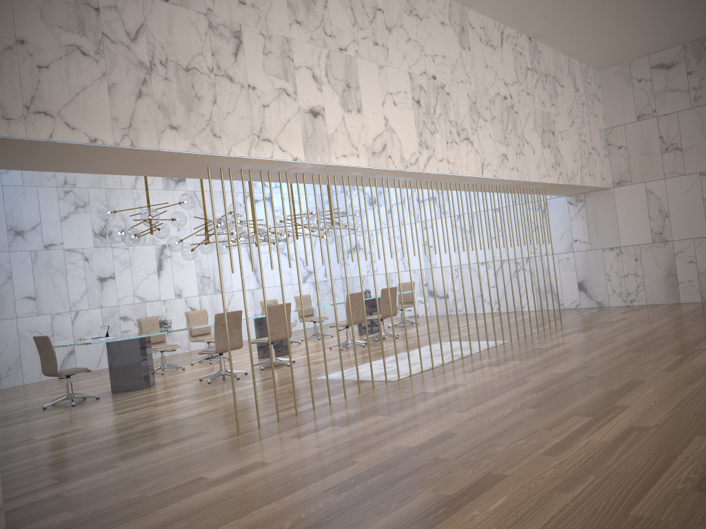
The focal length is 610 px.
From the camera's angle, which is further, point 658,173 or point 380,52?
point 658,173

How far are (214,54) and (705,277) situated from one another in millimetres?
10499

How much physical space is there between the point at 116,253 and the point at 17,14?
9323mm

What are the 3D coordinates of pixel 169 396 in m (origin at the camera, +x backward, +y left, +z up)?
(-8.14, 2.45, -1.76)

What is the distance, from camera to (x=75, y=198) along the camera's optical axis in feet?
40.8

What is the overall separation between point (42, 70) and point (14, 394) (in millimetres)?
7725

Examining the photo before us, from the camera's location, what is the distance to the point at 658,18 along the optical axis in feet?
33.7

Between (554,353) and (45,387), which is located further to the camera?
(45,387)

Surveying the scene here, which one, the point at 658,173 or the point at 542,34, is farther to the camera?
the point at 658,173

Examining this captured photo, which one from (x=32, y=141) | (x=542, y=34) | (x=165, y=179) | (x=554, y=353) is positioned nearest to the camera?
(x=32, y=141)

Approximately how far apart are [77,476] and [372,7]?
5784 mm

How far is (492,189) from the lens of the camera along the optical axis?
9.50m

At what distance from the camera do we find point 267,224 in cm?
601

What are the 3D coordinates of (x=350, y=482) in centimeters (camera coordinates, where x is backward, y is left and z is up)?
(-393, 2, -140)

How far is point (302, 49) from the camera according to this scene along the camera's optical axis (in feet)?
20.4

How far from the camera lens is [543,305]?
14.0 m

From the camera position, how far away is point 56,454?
18.4 feet

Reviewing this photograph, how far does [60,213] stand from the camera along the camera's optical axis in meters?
12.2

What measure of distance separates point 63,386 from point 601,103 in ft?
38.7

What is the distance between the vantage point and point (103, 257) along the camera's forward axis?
502 inches

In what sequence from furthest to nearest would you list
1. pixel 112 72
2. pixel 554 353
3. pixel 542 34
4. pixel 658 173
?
pixel 658 173, pixel 542 34, pixel 554 353, pixel 112 72

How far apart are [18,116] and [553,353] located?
6598mm

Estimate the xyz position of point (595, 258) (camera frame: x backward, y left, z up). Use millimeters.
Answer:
(-13182, -5225, 126)
